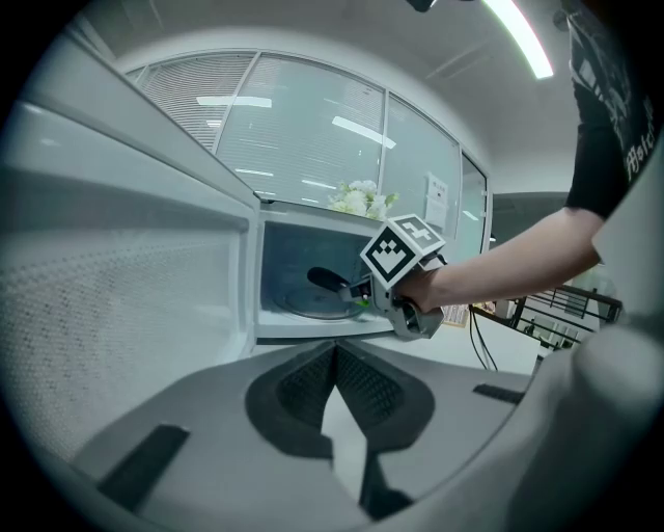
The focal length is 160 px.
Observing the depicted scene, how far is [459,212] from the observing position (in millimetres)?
1364

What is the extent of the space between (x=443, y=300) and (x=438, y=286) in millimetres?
23

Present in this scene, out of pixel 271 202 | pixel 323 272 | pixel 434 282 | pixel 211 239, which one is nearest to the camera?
pixel 211 239

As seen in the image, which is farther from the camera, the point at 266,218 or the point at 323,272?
the point at 323,272

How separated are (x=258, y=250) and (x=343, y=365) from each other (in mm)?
203

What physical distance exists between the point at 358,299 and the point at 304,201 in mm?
796

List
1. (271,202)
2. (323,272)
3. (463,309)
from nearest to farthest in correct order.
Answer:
(271,202)
(323,272)
(463,309)

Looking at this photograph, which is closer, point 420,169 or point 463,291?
point 463,291

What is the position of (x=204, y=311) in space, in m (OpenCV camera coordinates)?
(-0.113, 0.040, 0.113)

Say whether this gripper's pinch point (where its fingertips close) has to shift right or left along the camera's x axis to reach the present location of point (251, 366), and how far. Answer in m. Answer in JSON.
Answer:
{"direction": "left", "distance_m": 0.048}

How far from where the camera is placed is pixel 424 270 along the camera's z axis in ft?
0.615

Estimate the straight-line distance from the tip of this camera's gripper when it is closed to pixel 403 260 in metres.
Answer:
0.112

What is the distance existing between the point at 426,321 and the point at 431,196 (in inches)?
56.04

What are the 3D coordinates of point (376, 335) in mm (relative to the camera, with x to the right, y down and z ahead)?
(102, 167, 351)

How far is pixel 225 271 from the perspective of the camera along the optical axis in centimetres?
15.1

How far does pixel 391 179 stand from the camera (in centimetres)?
104.3

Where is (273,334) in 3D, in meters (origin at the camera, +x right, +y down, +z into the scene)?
(-0.109, 0.125, 0.262)

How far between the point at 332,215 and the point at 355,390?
0.779 feet

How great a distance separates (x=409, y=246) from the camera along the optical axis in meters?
0.165

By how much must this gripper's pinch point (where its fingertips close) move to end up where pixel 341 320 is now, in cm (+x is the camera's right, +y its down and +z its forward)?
(1.0, 6.1, 20.4)

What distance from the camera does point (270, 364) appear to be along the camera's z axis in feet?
0.223

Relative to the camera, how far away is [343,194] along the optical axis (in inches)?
14.67

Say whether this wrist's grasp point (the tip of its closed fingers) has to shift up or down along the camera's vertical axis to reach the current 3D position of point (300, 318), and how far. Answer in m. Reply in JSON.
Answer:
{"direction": "down", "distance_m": 0.053}

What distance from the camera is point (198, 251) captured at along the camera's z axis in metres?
0.098

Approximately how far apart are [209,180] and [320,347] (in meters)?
0.136

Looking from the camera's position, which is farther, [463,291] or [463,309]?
[463,309]

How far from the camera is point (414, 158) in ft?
3.539
